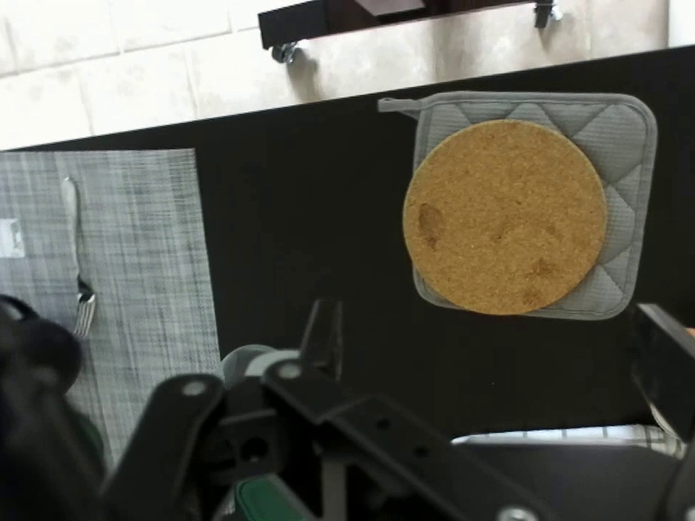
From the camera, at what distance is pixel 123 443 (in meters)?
0.689

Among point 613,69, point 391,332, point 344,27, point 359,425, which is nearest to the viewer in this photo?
point 359,425

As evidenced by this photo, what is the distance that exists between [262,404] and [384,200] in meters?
0.416

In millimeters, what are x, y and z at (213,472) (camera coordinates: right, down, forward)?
(-26, 41, 104)

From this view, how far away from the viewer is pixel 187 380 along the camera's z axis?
4.28 inches

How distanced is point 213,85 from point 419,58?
0.512 m

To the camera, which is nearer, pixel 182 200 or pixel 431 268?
pixel 431 268

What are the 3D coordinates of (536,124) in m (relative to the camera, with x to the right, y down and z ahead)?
(0.162, -0.116, 0.447)

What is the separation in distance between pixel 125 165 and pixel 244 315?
204mm

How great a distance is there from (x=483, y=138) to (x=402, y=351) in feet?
0.760

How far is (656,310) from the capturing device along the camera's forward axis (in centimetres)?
14.3

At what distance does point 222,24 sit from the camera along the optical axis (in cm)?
128.5

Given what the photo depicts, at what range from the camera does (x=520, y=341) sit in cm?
51.5

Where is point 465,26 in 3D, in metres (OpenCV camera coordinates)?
(0.254, -0.505, 1.135)

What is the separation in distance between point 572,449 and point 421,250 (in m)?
0.415

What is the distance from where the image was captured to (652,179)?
1.460ft

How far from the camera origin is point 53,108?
4.874 ft

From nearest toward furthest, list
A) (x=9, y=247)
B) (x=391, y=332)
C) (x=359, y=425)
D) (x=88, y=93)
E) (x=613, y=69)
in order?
1. (x=359, y=425)
2. (x=613, y=69)
3. (x=391, y=332)
4. (x=9, y=247)
5. (x=88, y=93)

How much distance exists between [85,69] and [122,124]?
166 mm

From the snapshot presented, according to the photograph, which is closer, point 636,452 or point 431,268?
point 636,452

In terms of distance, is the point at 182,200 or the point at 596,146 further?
the point at 182,200

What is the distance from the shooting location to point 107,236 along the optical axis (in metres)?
0.615

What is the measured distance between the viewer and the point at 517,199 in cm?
46.5
